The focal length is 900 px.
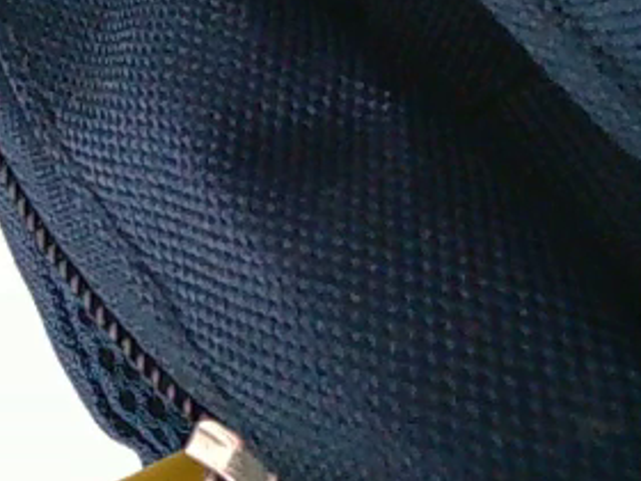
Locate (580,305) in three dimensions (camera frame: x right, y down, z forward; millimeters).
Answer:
(17, 4, 60)

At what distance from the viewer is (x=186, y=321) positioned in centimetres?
6.7

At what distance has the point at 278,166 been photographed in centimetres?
6.3

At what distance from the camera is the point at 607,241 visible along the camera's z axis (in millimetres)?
63

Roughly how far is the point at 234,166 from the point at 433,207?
0.01 metres

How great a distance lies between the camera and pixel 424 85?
2.63 inches

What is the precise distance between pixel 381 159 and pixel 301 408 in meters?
0.02

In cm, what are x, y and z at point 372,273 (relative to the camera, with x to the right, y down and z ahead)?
(0.3, 0.2, 6.0)

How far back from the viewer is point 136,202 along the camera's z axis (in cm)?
6.7

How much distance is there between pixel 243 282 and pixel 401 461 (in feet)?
0.05

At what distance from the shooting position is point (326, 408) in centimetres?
6.1

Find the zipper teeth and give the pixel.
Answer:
(42, 232)

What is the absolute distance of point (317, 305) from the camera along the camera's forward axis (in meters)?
0.06

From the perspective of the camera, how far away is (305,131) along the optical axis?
0.06m
